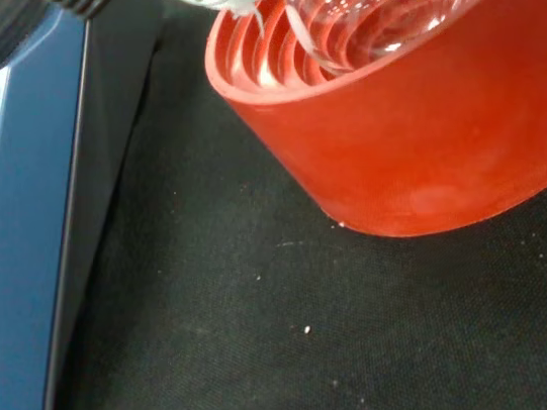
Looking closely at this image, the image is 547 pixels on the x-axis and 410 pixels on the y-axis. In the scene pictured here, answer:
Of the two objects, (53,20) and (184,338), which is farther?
(53,20)

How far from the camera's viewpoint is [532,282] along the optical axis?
0.402ft

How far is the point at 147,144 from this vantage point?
25.9cm

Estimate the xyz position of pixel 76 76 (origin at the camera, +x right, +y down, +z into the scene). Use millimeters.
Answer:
(-73, -48, 233)

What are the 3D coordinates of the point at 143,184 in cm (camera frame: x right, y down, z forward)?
(-5.0, -0.8, 24.0)

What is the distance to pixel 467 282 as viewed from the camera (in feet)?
0.429

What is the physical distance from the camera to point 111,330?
19.2cm

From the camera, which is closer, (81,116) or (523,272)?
(523,272)

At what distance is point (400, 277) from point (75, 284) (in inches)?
4.26

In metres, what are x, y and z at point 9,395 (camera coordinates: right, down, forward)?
(-0.066, 0.048, 0.160)

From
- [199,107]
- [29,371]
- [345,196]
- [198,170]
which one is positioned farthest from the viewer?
[199,107]

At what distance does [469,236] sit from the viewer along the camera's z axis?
138 mm

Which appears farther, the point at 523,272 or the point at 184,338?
the point at 184,338

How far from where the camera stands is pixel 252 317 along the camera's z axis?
6.34 inches

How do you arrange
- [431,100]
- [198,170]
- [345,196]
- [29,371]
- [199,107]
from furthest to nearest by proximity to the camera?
1. [199,107]
2. [198,170]
3. [29,371]
4. [345,196]
5. [431,100]

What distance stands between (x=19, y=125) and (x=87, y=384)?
0.275ft

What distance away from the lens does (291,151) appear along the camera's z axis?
142mm

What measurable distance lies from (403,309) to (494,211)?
0.030 metres

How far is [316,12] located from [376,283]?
66 millimetres

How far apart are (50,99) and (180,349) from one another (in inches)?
4.06

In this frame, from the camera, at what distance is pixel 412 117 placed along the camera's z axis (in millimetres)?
119

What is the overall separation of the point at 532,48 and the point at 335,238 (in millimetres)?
69

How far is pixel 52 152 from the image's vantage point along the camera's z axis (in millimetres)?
207
